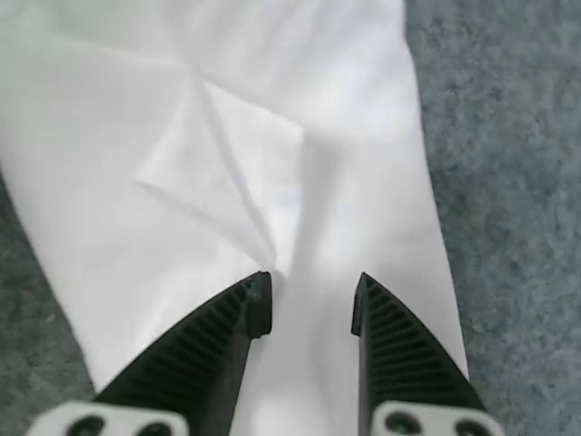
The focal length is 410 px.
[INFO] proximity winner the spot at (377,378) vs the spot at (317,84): spot at (377,378)
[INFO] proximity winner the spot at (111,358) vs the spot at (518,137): spot at (111,358)
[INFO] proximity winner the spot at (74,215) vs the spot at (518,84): spot at (74,215)
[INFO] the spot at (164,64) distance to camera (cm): 13
